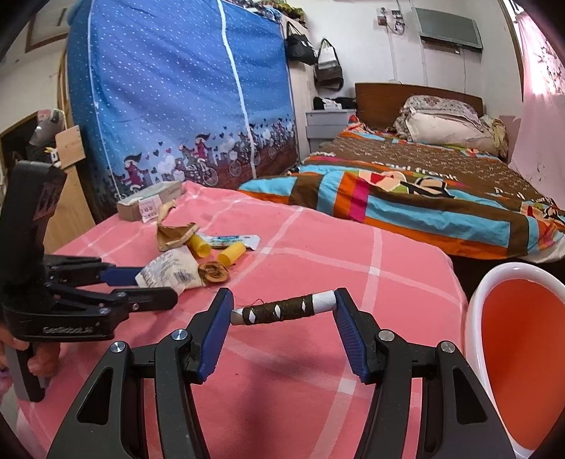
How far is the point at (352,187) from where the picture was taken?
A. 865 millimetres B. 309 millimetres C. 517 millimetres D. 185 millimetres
C.
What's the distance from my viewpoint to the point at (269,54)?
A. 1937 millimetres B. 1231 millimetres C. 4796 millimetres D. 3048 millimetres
B.
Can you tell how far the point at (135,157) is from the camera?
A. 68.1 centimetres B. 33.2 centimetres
A.
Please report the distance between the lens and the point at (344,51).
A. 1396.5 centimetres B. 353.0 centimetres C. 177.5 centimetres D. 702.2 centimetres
C.
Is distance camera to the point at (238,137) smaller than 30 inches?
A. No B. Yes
A.
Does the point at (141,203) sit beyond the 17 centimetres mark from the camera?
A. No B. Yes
B.
